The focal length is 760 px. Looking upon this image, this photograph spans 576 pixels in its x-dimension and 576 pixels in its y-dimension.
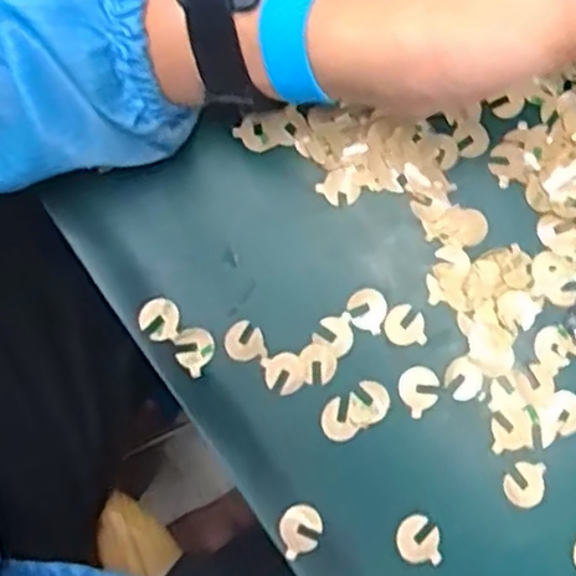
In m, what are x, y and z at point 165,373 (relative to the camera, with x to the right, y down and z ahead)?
(-0.052, 0.035, 0.371)

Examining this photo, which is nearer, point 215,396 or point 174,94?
point 174,94

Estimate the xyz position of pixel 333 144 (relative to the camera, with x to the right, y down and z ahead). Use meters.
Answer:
(0.022, -0.069, 0.360)

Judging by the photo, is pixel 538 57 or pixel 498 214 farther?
pixel 498 214

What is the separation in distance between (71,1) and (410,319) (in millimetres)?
194

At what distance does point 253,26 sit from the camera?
282mm

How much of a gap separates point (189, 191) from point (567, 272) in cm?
18.2

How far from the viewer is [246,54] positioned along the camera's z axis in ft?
0.946

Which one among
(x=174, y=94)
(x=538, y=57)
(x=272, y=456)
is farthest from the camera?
(x=272, y=456)

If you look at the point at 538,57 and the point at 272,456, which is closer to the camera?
the point at 538,57

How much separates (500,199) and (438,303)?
0.057 metres

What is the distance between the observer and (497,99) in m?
0.347

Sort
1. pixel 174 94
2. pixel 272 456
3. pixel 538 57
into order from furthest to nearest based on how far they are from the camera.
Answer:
pixel 272 456, pixel 174 94, pixel 538 57

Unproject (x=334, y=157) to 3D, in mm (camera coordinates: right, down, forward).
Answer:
(23, -62, 358)

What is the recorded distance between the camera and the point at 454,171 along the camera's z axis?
35.2 centimetres

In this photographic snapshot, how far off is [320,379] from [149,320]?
82mm

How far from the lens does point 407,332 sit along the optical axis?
0.351m

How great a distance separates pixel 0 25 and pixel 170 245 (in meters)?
0.123

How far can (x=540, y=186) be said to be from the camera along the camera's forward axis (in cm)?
34.4

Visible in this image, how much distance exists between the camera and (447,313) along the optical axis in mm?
350

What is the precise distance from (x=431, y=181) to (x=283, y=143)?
0.074 metres

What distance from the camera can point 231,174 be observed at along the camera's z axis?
370 millimetres

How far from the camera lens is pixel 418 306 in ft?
1.151
